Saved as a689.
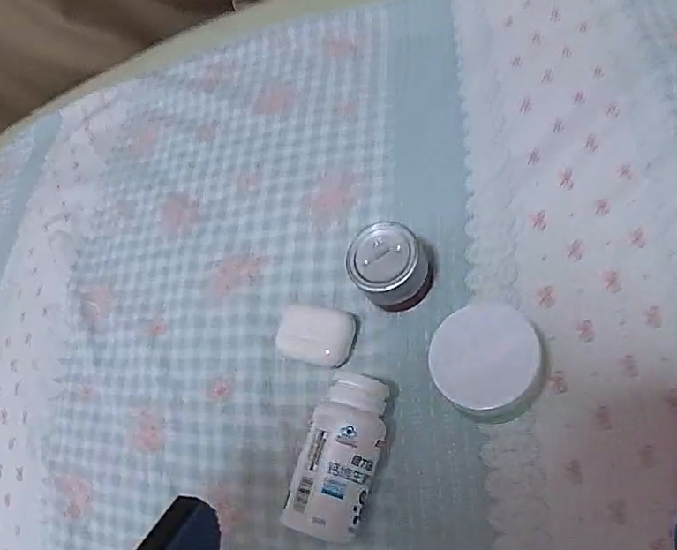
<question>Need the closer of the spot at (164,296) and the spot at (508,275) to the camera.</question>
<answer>The spot at (508,275).</answer>
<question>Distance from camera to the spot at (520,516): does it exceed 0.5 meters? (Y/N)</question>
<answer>N.</answer>
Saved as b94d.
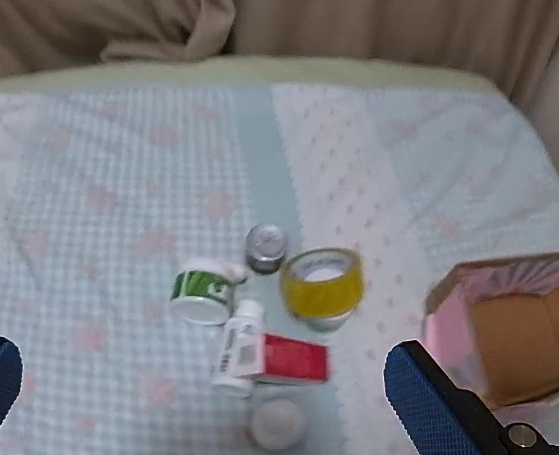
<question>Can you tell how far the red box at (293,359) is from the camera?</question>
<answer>0.470 meters.</answer>
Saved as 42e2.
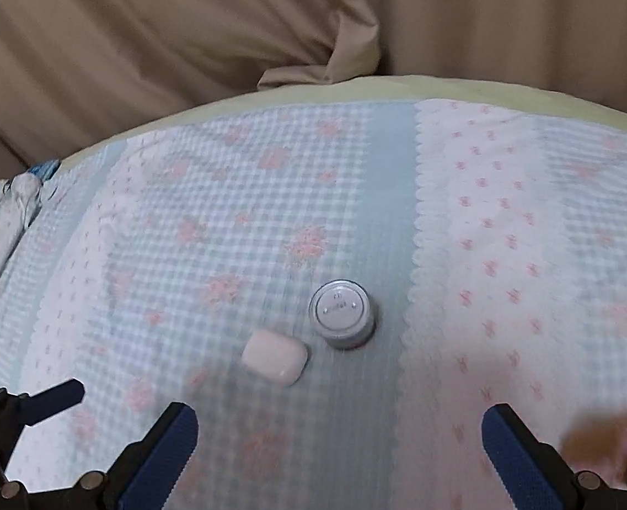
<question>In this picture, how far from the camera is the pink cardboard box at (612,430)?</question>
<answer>0.170 meters.</answer>
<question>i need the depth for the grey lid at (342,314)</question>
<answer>0.270 meters.</answer>
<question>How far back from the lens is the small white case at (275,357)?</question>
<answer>0.292 meters.</answer>
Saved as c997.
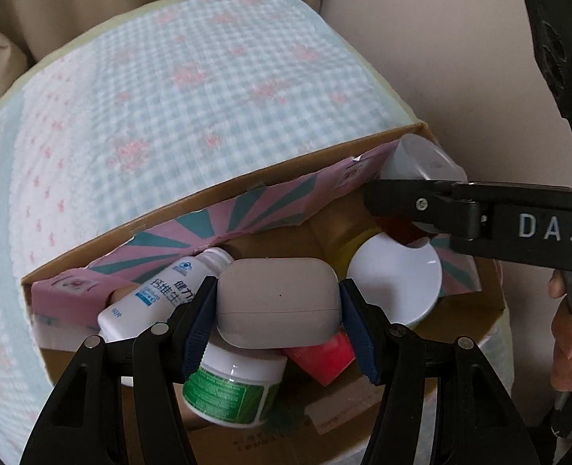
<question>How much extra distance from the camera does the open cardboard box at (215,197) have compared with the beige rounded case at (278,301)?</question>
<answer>0.036 meters.</answer>
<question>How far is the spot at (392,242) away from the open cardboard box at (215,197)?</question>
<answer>0.114 meters.</answer>
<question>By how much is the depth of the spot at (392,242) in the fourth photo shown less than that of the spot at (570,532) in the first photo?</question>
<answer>0.120 meters.</answer>
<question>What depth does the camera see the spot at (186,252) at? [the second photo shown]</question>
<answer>0.593 meters.</answer>
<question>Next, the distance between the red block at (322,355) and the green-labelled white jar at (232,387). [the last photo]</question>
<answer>0.067 meters.</answer>
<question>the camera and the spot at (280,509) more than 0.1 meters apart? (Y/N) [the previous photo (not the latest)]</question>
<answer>Y.</answer>
